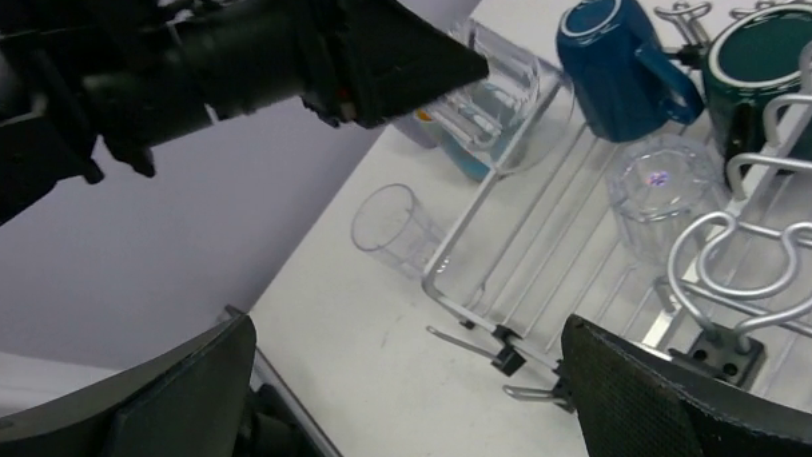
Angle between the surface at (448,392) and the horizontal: 0 degrees
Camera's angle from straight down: 50 degrees
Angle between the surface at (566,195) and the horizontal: 1 degree
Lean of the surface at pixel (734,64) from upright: 80 degrees
